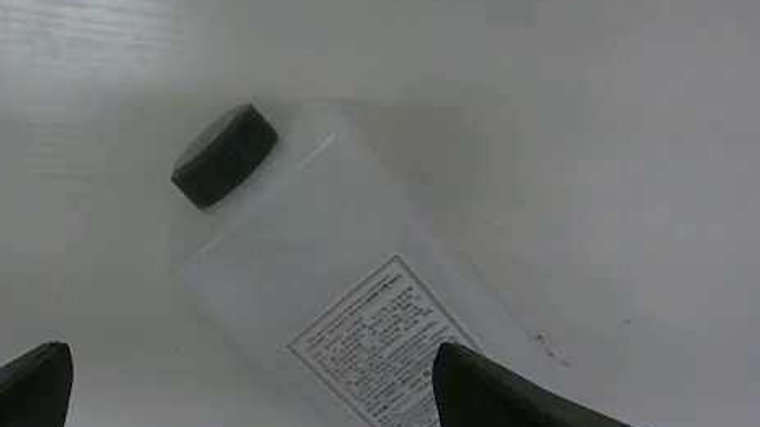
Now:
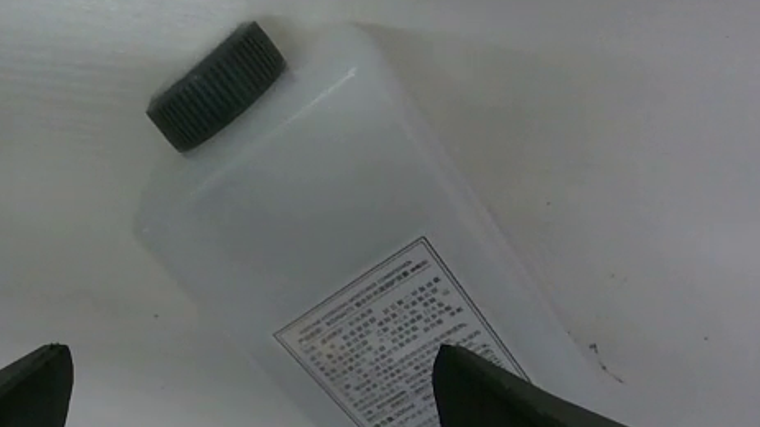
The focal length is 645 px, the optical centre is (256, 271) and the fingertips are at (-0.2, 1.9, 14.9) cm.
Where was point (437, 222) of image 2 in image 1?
[405, 244]
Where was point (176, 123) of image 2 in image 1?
[196, 188]
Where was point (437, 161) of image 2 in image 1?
[401, 198]
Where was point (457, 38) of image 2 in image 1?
[404, 104]
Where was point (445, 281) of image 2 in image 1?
[416, 289]
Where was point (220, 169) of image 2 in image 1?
[234, 221]
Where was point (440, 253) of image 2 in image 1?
[411, 267]
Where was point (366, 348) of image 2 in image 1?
[361, 350]
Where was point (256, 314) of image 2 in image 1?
[272, 330]
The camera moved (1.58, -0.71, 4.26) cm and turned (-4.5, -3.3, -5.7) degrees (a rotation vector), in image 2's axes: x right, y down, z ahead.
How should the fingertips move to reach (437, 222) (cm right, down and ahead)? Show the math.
In image 1: (405, 244)
Lens distortion: small
Without the rotation = (405, 244) rotated by (4.5, 3.3, 5.7) degrees = (450, 209)
Shift in x = 450 − 437 = 13 px
Pixels from centre = 450 − 256 = 194 px
Depth = (focal length × move right − pixels from centre × move ahead) / shift = (645 × 1.58 − 194 × 4.26) / 13 = (1019.1 − 826.44) / 13 = 192.66 / 13 = 14.8 cm
Right of the camera = (x − centre x) × depth / focal length = (437 − 256) × 14.8 / 645 = 4.2 cm
Down from the camera = (y − centre y) × depth / focal length = (222 − 271) × 14.8 / 645 = -1.1 cm
From the fingertips = (right, down, depth) − fingertips = (4.2, -1.1, 14.8) − (-0.2, 1.9, 14.9) = (4.4, -3.0, -0.1) cm
Between the fingers? no
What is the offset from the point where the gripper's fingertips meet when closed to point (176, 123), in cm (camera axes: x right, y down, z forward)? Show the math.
In image 1: (196, 188)
Lens distortion: small
Without the rotation = (196, 188) rotated by (4.5, 3.3, 5.7) degrees = (244, 133)
Shift in x = 244 − 176 = 68 px
Pixels from centre = 244 − 256 = -12 px
Depth = (focal length × move right − pixels from centre × move ahead) / shift = (645 × 1.58 − (-12) × 4.26) / 68 = (1019.1 − (-51.12)) / 68 = 1070.22 / 68 = 15.7 cm
Right of the camera = (x − centre x) × depth / focal length = (176 − 256) × 15.7 / 645 = -1.9 cm
Down from the camera = (y − centre y) × depth / focal length = (123 − 271) × 15.7 / 645 = -3.6 cm
From the fingertips = (right, down, depth) − fingertips = (-1.9, -3.6, 15.7) − (-0.2, 1.9, 14.9) = (-1.7, -5.5, 0.8) cm
Between the fingers? no
